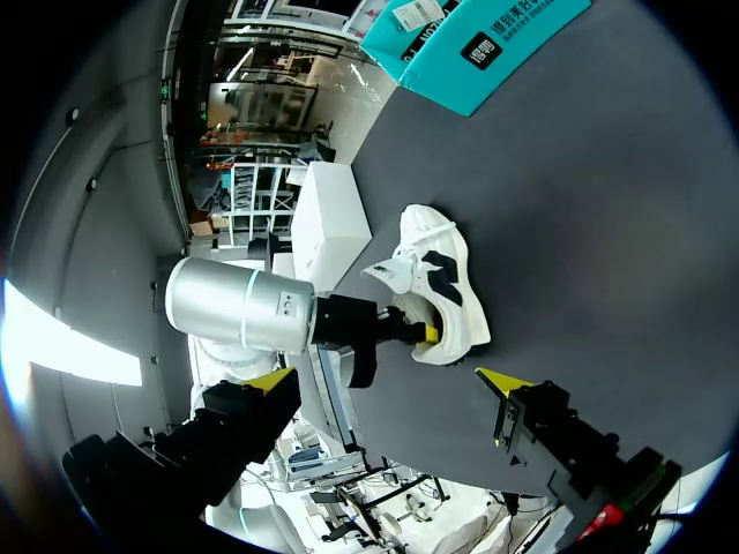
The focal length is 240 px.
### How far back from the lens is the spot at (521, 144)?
around 27.6 centimetres

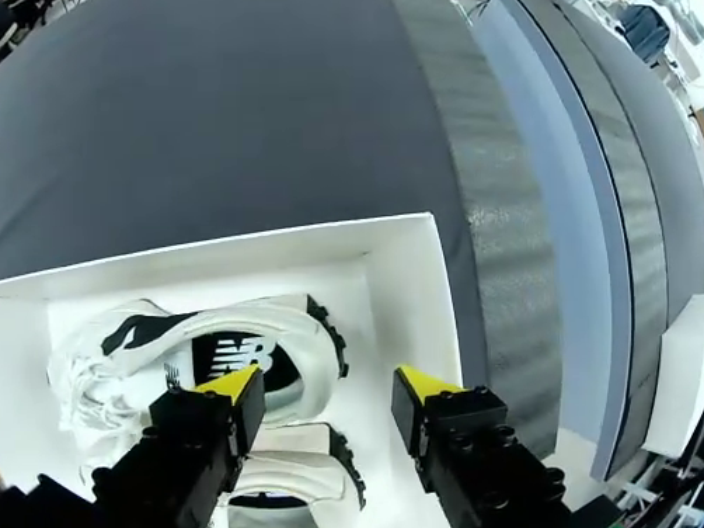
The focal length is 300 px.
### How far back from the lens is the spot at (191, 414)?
around 7.2 centimetres

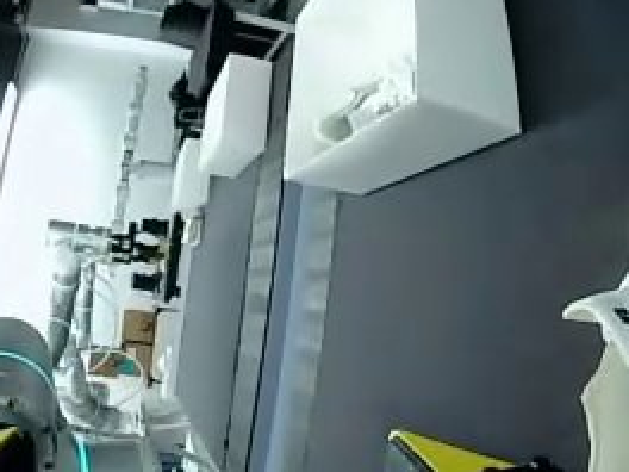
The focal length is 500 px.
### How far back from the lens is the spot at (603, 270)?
around 38.2 centimetres

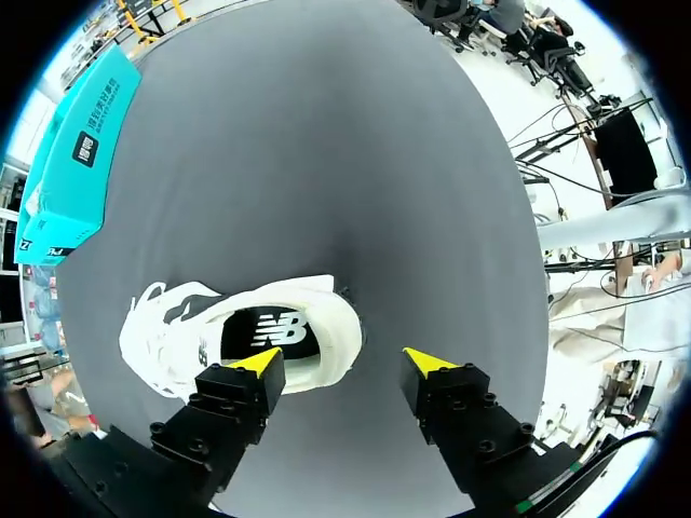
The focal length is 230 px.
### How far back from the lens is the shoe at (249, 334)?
around 18.9 centimetres

